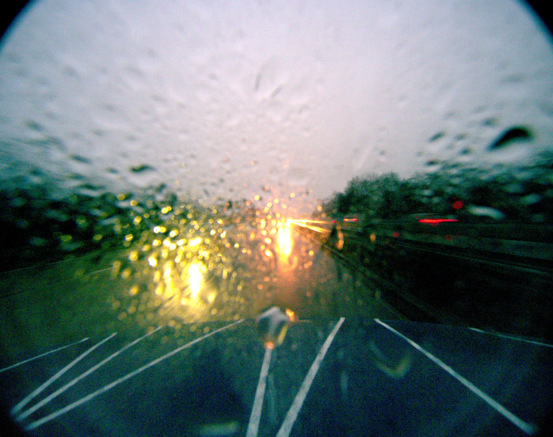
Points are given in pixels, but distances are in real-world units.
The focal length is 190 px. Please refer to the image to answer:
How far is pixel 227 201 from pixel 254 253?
39233 mm

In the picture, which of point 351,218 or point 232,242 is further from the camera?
point 351,218

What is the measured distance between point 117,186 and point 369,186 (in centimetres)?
5256

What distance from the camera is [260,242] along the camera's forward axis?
45.6ft

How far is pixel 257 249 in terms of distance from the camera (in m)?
10.6

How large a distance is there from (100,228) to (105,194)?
14.1 feet

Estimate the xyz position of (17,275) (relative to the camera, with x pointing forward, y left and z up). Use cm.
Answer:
(672, 899, -190)

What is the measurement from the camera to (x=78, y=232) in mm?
12182

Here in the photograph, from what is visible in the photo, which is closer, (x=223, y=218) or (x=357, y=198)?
(x=223, y=218)

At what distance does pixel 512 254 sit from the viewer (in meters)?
2.57

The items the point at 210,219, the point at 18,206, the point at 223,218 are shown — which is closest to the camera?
the point at 18,206

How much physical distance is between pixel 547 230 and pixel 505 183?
23.2 metres

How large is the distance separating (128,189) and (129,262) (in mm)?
15513

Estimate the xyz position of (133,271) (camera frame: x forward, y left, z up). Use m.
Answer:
(6.70, 4.96, -1.77)

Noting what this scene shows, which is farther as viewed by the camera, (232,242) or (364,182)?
(364,182)

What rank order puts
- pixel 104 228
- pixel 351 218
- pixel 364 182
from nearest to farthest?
1. pixel 104 228
2. pixel 351 218
3. pixel 364 182

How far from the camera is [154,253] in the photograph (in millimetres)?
10652

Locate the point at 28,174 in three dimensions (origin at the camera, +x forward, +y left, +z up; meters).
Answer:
(10.22, 13.12, 2.42)

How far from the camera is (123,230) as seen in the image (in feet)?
51.8

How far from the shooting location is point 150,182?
2206cm

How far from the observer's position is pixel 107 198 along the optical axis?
54.4ft

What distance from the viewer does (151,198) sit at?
2485 centimetres

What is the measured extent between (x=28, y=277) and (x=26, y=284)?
117 centimetres
